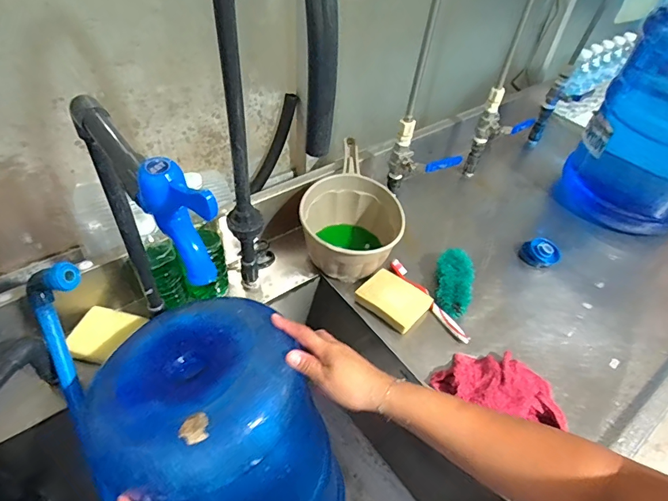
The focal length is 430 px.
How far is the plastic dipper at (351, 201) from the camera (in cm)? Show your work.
Edge pixels: (316, 181), (380, 267)
Physical span across the line of sight ~ 19.2 cm
Span in the image = sqrt((380 - 316)**2 + (267 - 181)**2) = 107 px
Depth = focal length * physical span / span in the image = 430 * 19.2 / 107 = 77.2 cm
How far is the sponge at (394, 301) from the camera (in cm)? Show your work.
Edge pixels: (367, 280), (420, 318)
Physical span across the line of sight ~ 10.7 cm
Span in the image = sqrt((420 - 367)**2 + (318 - 280)**2) = 65 px
Depth = focal length * physical span / span in the image = 430 * 10.7 / 65 = 70.8 cm
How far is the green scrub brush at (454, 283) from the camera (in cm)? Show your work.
Edge pixels: (458, 247), (455, 319)
Physical span across the line of sight ~ 12.0 cm
Span in the image = sqrt((458 - 455)**2 + (319 - 247)**2) = 72 px
Depth = focal length * physical span / span in the image = 430 * 12.0 / 72 = 71.7 cm
